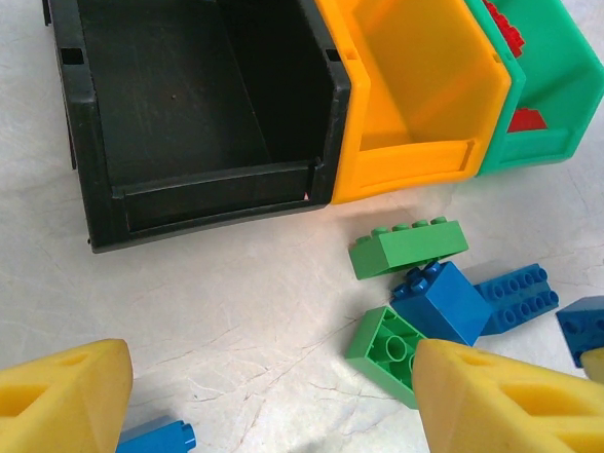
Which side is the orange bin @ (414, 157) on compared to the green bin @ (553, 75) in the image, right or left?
left
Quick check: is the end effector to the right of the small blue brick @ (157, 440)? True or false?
true
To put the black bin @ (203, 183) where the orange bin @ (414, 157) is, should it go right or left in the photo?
right
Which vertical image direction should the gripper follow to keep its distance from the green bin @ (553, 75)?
down
